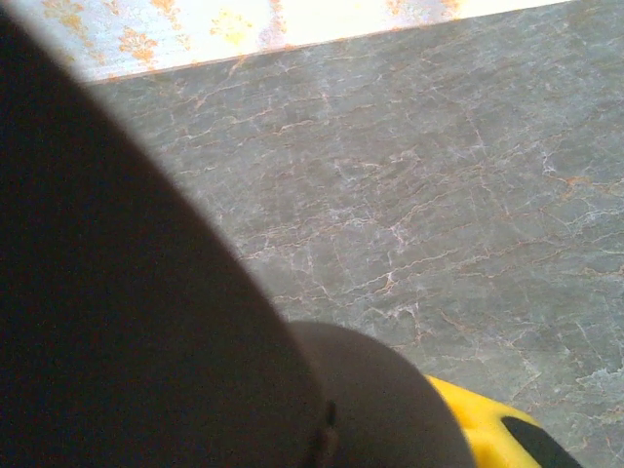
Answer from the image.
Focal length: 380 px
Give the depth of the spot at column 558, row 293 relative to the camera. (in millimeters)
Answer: 270 millimeters
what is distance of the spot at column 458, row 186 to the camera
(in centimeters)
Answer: 33.6 centimeters
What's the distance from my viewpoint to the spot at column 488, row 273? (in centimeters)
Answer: 29.0 centimeters
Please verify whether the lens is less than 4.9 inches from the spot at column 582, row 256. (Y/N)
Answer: N
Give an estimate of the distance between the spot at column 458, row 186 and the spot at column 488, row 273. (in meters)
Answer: 0.086 meters
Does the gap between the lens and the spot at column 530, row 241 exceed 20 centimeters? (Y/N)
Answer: Y
